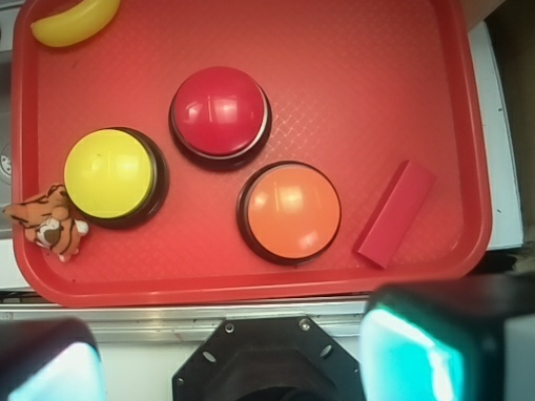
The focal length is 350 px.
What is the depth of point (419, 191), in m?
0.324
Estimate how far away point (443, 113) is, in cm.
33.5
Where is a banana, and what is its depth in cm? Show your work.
Location: (76, 15)
Edge pixels: (74, 6), (91, 36)
Size in the image = sqrt((91 - 74)^2 + (36 - 6)^2) = 34 px
Physical size ≈ 3.1 cm
Distance = focal length * physical size / size in the image = 350 * 3.1 / 34 = 31.9 cm
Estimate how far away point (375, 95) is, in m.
0.334
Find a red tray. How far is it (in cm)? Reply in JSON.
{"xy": [357, 54], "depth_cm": 33.6}
